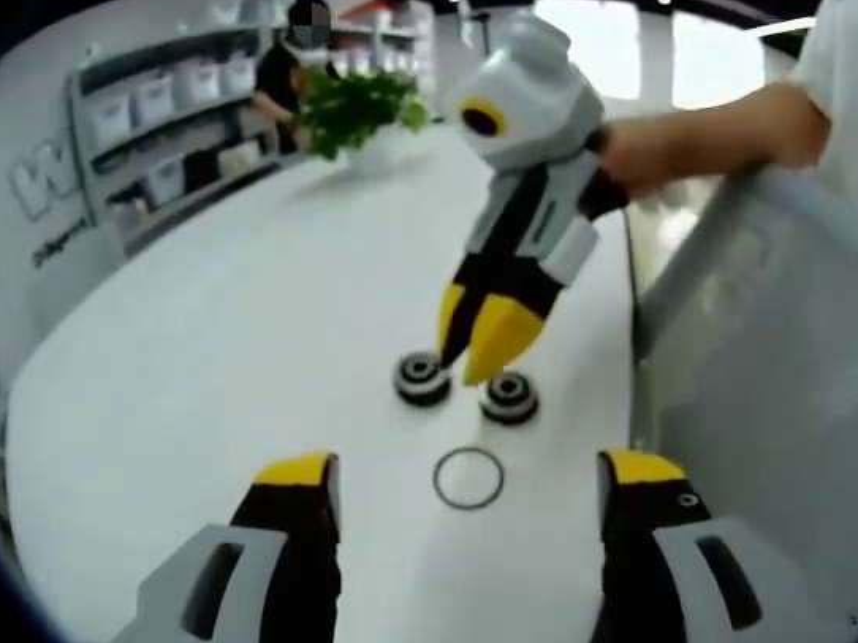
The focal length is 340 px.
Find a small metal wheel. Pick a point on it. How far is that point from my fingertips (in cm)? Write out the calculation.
Where the fingertips would meet: at (471, 457), depth ≈ 11.6 cm
Small metal wheel: at (423, 385), depth ≈ 23.3 cm
Forward = object depth − fingertip depth = 23.3 − 11.6 = 11.7 cm
Right of the fingertips ≈ -3.1 cm
Down from the fingertips ≈ 0.3 cm
Distance = √(forward² + right² + down²) = √(11.7² + (-3.1)² + 0.3²) = 12.1 cm
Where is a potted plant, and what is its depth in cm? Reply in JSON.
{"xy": [352, 114], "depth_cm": 67.9}
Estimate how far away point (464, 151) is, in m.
0.978
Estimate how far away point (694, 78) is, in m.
3.139
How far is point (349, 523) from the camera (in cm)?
16.6
